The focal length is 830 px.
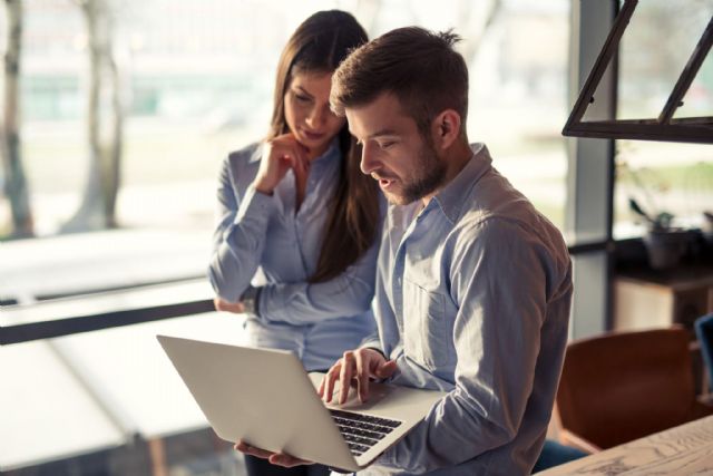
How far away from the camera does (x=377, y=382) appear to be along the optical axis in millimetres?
1573

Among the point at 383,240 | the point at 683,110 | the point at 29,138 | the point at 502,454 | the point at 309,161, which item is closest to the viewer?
the point at 502,454

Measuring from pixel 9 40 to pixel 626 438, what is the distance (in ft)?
8.02

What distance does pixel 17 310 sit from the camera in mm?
2838

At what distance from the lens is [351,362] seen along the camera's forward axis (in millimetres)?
1555

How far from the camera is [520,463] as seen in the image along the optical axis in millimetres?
1390

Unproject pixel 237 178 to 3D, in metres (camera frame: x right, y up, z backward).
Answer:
(-0.30, 0.15, -2.11)

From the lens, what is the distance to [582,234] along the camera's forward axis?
13.7ft

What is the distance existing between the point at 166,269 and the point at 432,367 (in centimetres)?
203

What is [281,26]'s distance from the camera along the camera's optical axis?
11.2ft

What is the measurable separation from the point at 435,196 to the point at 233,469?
7.81ft

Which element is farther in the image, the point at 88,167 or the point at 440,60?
the point at 88,167

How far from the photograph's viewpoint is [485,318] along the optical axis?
4.17 feet

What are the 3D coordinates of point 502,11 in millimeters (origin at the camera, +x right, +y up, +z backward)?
(697, 1076, -3967)

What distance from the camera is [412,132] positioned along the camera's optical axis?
1424 mm

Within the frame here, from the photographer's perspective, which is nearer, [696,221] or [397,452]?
[397,452]

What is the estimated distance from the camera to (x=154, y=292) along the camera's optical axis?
10.3 feet

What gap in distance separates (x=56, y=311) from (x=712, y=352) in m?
2.22

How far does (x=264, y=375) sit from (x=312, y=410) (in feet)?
0.30

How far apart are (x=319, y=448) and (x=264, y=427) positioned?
0.36ft

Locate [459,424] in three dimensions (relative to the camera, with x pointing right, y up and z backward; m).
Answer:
(0.16, -0.29, -1.31)

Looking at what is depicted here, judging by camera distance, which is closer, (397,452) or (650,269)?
(397,452)

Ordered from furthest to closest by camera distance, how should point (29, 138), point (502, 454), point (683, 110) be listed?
point (683, 110)
point (29, 138)
point (502, 454)
